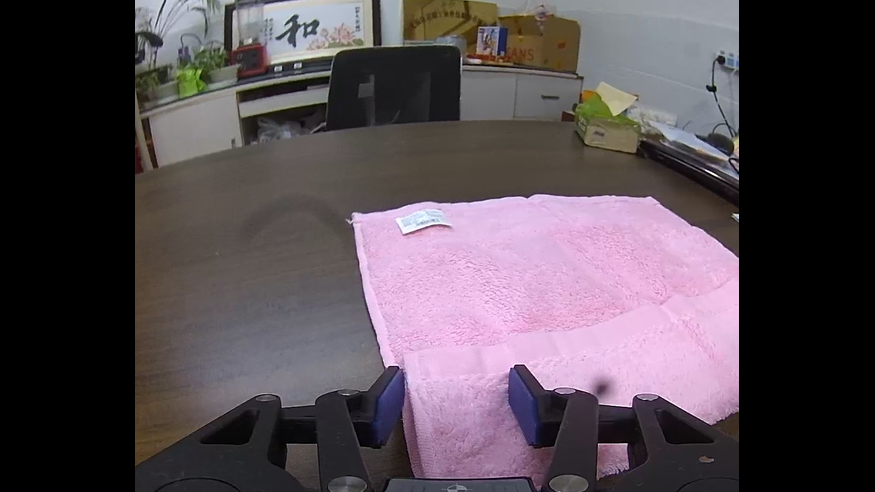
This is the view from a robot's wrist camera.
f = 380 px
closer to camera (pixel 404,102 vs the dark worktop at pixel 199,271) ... the dark worktop at pixel 199,271
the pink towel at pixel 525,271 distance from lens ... 24.0 cm
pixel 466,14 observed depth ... 194.1 cm
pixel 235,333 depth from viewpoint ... 19.5 cm
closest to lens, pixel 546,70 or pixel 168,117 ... pixel 168,117
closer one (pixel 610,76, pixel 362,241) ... pixel 362,241
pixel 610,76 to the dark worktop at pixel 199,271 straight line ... 191.3 cm
